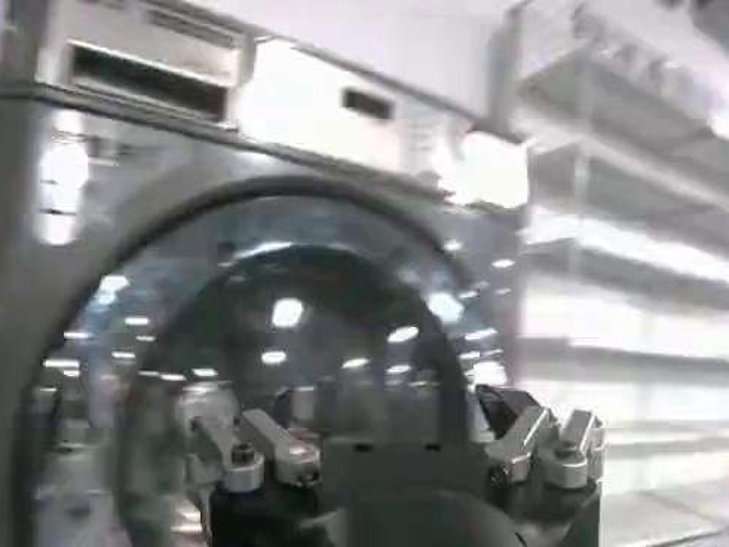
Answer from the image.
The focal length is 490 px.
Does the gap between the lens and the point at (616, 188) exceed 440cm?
no
